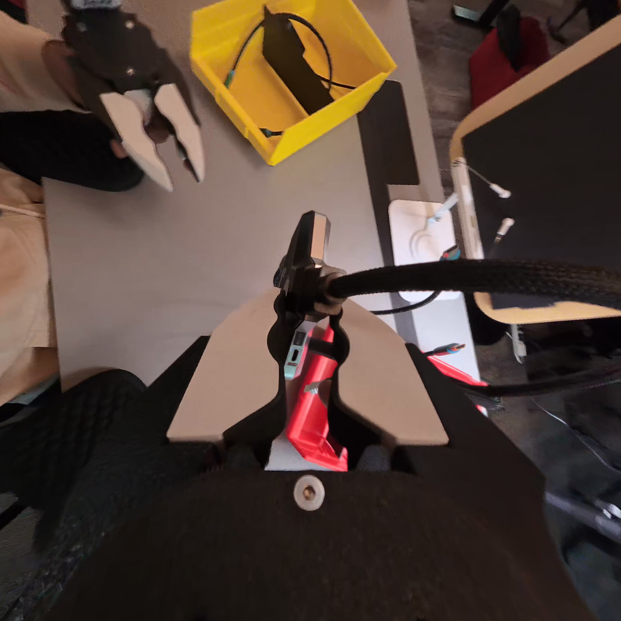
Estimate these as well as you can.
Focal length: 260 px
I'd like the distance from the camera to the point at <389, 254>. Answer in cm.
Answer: 55.7
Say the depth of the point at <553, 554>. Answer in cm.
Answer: 4.6
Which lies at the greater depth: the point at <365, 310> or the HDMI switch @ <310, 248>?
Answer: HDMI switch @ <310, 248>
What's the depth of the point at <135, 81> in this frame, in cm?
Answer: 25.6
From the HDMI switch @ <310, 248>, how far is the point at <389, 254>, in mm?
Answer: 458
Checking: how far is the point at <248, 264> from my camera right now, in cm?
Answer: 46.6
